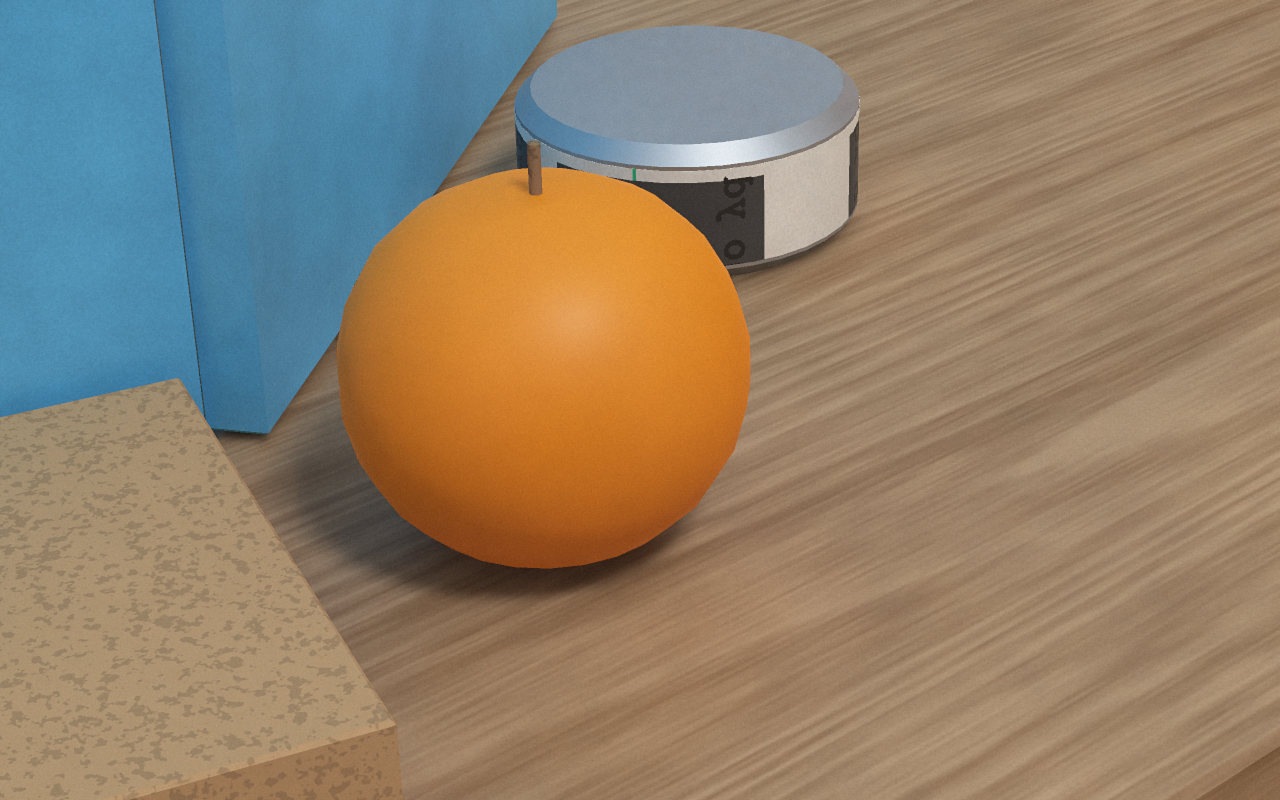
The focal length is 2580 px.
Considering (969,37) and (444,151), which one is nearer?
(444,151)

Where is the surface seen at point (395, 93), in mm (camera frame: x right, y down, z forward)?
(-59, -73, 617)

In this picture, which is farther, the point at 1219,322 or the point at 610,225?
the point at 1219,322

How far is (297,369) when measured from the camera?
56.5 cm

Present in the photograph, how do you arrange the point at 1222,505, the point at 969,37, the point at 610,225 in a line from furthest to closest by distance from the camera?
1. the point at 969,37
2. the point at 1222,505
3. the point at 610,225

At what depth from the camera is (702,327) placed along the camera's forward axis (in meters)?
0.48

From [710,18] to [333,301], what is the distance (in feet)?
0.74

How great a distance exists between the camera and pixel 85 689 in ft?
1.44

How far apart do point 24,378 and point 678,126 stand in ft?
0.56

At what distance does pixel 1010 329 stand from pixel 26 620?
242 millimetres

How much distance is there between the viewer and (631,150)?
1.972 ft

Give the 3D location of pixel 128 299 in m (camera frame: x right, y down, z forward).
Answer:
(-0.105, -0.021, 0.528)

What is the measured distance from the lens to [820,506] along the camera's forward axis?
0.53m

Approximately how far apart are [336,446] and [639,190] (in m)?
0.10

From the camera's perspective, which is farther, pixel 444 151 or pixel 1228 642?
pixel 444 151

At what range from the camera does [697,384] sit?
0.47m

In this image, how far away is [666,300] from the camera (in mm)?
472

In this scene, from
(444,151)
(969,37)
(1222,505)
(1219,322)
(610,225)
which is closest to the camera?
(610,225)

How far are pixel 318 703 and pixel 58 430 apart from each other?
114 millimetres

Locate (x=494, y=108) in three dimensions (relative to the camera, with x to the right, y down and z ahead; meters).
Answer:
(-0.040, -0.081, 0.712)

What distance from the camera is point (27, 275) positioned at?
516mm

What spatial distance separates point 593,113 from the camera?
617mm

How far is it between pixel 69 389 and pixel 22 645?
3.69 inches
